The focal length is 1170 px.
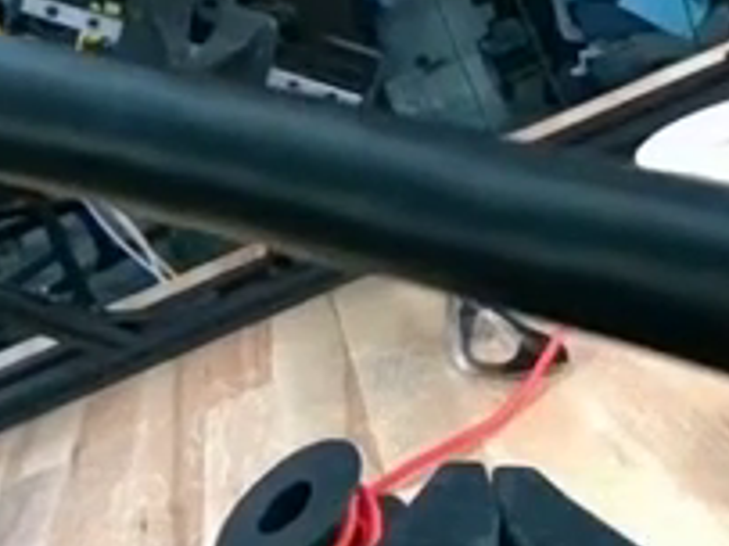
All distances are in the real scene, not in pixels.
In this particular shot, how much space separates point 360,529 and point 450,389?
0.495 feet

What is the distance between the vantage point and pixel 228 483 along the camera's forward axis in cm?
56.5

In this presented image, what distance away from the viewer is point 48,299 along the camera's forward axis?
0.750 m

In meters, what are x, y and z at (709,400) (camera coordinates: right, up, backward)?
(0.138, -0.051, -0.460)

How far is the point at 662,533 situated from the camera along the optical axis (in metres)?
0.395

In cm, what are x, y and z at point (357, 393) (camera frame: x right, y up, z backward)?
(-0.3, -6.2, -59.9)

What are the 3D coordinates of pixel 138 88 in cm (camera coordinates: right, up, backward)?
(-1.2, 0.9, -6.0)

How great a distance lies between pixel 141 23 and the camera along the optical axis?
0.555 metres

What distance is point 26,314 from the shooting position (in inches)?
29.21

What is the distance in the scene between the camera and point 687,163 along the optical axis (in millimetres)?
675

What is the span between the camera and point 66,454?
68.3 cm

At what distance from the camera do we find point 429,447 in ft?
1.689

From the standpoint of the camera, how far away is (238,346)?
2.401 ft
